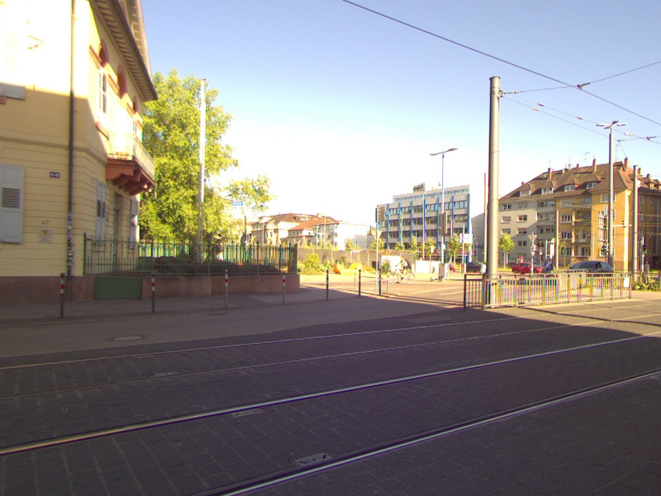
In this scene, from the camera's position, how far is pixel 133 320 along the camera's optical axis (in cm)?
1055

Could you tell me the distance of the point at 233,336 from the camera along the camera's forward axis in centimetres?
809

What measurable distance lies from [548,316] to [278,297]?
26.6ft

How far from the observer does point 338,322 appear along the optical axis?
31.1ft

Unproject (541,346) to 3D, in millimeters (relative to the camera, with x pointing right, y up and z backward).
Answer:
(3346, -1498, -7347)

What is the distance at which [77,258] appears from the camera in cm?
1429

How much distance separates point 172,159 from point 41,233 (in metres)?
38.6

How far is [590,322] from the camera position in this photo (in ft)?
32.6

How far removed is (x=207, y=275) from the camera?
16.2 meters

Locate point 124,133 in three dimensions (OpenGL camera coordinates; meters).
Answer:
(-7.09, 3.78, -16.93)

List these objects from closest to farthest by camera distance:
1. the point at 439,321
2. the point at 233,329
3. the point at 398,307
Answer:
the point at 233,329 → the point at 439,321 → the point at 398,307

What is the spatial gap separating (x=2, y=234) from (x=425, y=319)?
1152 cm

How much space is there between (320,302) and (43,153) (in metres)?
8.84

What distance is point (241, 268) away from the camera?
1792cm

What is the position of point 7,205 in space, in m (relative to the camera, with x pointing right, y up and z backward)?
(-8.75, 1.09, -13.40)

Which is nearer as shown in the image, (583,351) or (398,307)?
(583,351)

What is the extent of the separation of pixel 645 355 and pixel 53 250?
572 inches

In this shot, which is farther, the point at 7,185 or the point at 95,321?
the point at 7,185

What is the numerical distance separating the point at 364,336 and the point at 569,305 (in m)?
8.23

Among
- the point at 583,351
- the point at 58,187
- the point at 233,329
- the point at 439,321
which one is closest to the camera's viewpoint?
the point at 583,351

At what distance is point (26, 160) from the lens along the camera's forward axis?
13.7 meters

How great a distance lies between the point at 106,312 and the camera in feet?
38.2

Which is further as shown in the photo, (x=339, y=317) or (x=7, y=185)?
(x=7, y=185)
